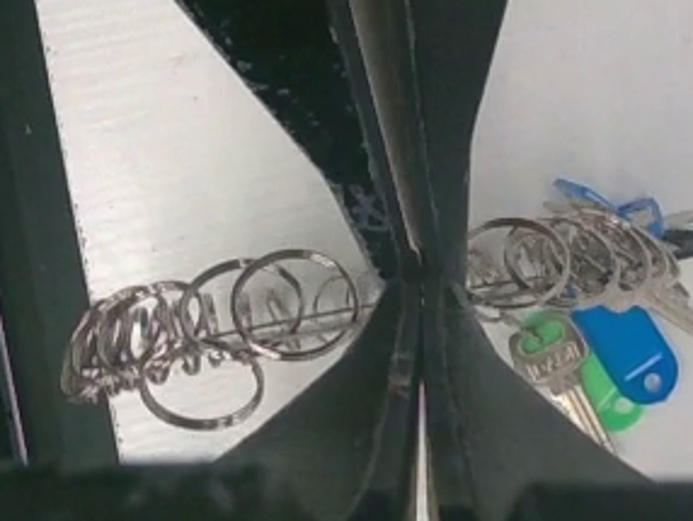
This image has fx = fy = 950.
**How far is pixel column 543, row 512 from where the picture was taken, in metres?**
It's roughly 0.034 m from the lens.

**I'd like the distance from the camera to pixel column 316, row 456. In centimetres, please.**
The camera is 8.4 cm from pixel column 316, row 456.

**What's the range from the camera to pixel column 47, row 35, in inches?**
It's about 12.5 in away.

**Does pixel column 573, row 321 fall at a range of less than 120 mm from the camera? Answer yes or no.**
No

